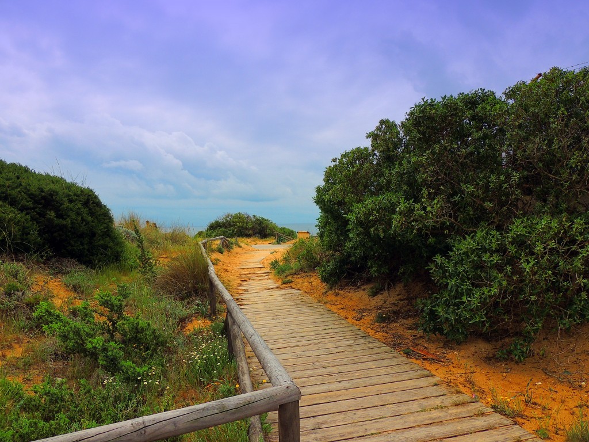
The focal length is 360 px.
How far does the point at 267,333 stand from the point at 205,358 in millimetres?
1692

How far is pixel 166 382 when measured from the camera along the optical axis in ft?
13.5

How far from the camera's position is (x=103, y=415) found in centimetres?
325

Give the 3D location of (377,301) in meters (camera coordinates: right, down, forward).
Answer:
(1.72, 1.67, 7.51)

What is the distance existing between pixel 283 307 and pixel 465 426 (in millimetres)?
4939

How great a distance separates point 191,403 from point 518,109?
5.36m

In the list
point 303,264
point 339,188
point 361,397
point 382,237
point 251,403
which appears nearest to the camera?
point 251,403

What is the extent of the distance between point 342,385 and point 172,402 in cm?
187

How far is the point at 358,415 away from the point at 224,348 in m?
2.14

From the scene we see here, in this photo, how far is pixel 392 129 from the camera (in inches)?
276

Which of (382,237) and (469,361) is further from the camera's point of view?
(382,237)

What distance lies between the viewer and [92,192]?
28.0 ft

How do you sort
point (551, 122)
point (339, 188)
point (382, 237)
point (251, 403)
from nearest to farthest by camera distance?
point (251, 403), point (551, 122), point (382, 237), point (339, 188)

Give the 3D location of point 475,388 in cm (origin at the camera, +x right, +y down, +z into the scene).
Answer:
(205, 189, 411)

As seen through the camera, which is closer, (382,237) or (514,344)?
(514,344)

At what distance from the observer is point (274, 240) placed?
1077 inches

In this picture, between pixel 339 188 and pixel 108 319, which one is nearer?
pixel 108 319

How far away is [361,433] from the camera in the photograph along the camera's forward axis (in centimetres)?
328

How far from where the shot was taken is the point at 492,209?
4.84 meters

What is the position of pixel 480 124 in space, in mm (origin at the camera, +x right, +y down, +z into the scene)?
(2681, -1392, 5254)

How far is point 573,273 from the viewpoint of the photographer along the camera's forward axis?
4062 millimetres

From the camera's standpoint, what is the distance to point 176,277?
8.23 metres

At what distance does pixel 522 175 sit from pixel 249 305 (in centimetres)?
578
